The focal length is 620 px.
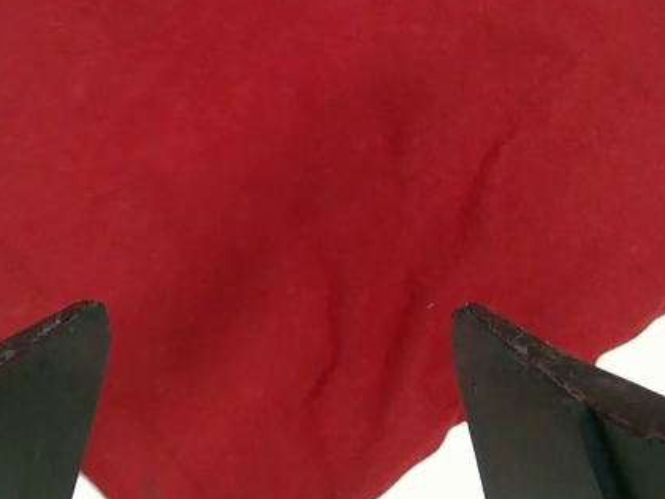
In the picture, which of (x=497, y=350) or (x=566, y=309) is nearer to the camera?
(x=497, y=350)

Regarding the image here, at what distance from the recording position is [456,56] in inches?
9.68

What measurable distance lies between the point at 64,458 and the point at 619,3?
0.254m

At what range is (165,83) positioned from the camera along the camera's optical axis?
23.7cm

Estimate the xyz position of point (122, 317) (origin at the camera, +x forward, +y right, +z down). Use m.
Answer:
(0.247, -0.085, 0.027)

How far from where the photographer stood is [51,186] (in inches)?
9.38

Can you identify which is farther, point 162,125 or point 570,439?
point 162,125

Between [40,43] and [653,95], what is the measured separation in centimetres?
24.4

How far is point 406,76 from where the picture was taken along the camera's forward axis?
9.63 inches

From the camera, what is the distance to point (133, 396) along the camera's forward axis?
25.1cm

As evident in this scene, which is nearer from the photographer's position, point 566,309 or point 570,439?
point 570,439

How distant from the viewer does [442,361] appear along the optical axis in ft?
0.860

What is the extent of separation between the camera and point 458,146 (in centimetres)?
25.0

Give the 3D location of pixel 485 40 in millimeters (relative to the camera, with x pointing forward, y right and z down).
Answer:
(246, 60, -83)

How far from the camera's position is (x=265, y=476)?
0.262 metres

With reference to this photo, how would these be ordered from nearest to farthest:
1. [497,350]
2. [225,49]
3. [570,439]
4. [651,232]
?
[570,439] < [497,350] < [225,49] < [651,232]

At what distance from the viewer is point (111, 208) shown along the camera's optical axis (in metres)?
0.241

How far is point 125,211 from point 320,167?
79 millimetres

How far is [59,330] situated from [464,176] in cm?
17.5

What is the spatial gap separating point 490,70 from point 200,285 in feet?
0.472

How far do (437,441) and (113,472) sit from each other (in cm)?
13.8

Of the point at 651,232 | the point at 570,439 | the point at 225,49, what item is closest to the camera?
the point at 570,439

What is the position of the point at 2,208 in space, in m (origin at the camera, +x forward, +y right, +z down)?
(0.237, -0.130, -0.016)
